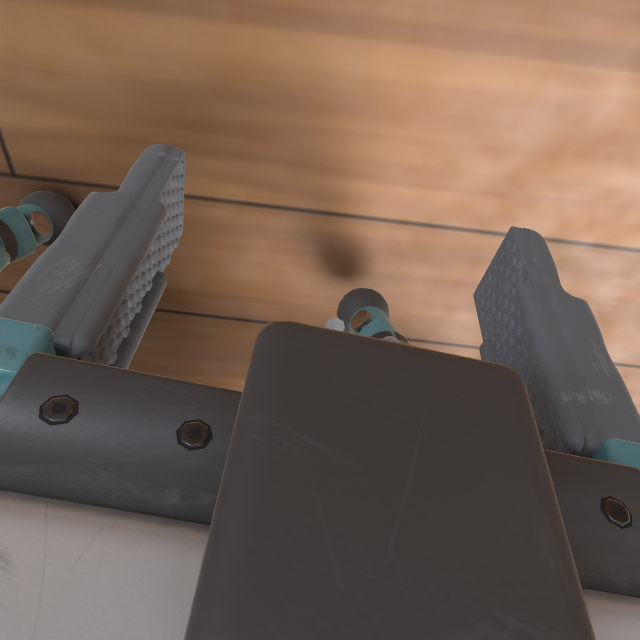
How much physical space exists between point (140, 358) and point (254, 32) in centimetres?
38.3

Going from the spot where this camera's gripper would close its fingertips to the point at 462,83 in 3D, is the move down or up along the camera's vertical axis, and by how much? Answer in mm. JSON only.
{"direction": "up", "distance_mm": 141}

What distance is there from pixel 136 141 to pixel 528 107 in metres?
0.304

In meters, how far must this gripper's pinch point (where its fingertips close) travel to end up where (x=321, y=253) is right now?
0.324

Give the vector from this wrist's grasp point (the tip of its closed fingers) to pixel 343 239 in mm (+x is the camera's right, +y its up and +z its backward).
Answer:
(15, 45, -310)

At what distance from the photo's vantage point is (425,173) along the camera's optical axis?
16.37 inches

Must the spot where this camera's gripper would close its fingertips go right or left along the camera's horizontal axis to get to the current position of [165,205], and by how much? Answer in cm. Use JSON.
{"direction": "left", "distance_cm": 4.7}

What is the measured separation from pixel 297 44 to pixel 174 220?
10.69 inches

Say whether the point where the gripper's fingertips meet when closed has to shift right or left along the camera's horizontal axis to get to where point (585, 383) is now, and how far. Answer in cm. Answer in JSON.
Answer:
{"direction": "right", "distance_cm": 4.8}

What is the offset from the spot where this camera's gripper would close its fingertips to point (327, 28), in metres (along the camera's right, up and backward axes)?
(-0.002, 0.171, -0.194)

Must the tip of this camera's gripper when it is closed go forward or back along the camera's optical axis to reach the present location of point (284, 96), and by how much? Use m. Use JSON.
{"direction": "forward", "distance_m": 0.227}

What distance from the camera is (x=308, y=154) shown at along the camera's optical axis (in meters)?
0.412

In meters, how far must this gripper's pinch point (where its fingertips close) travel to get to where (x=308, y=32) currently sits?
0.260

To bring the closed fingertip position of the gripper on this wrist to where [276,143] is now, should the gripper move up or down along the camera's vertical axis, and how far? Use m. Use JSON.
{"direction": "up", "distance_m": 0.112}

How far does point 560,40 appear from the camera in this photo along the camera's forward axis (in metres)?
0.344

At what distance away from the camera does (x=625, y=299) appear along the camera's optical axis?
488 millimetres

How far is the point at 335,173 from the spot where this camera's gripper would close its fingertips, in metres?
0.282

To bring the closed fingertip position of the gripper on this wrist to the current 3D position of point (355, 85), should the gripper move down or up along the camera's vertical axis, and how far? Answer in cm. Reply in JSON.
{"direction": "up", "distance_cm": 14.3}

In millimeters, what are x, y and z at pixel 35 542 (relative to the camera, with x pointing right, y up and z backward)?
(-30, -24, -55)

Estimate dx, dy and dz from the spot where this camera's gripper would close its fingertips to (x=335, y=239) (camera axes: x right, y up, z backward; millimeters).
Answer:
(7, 45, -310)
